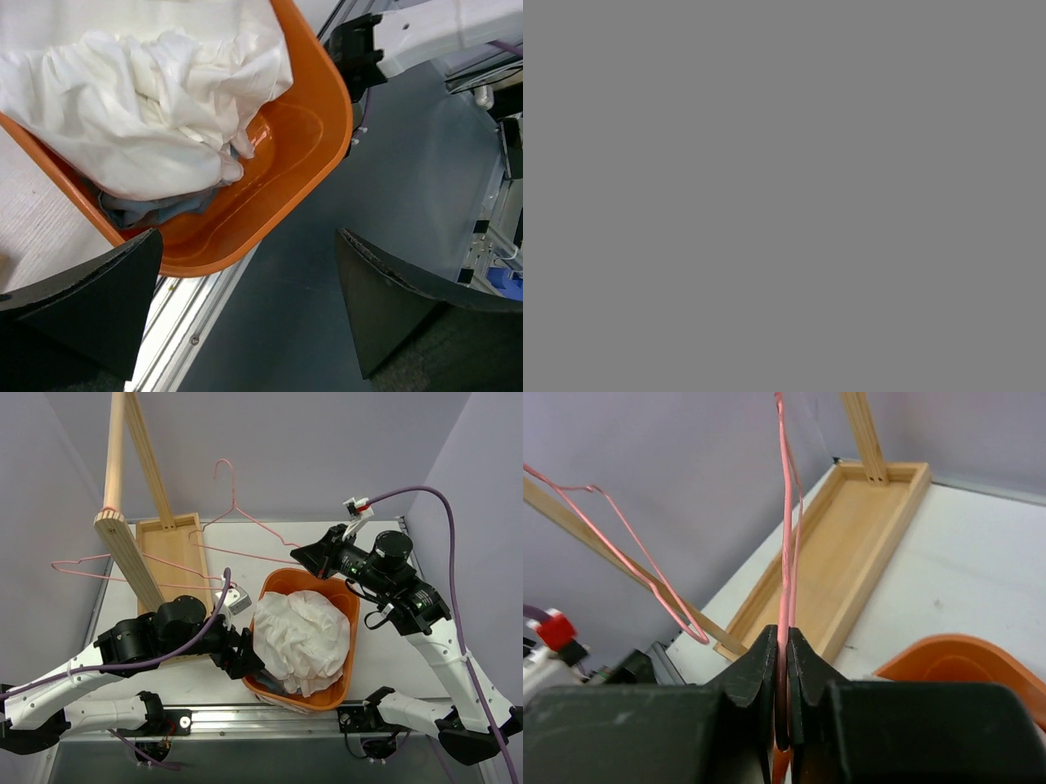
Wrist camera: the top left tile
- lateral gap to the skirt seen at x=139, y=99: left 0.092 meters
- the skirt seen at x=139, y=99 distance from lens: 0.253 meters
